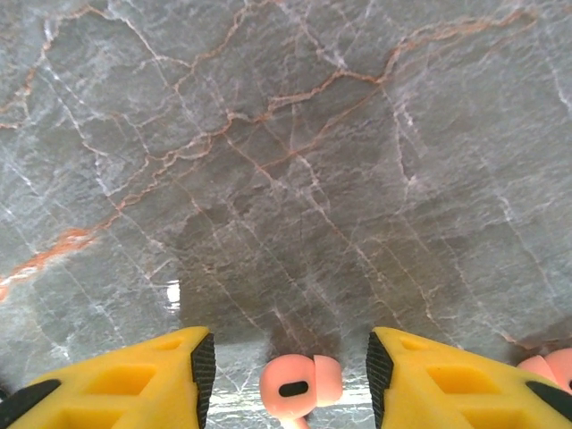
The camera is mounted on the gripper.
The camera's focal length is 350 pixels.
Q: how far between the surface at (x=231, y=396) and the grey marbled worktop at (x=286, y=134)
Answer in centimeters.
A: 7.9
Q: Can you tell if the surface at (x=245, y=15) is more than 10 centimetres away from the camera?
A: No
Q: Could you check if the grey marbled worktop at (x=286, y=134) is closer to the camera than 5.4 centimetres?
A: No
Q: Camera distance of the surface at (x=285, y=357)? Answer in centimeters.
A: 9.2
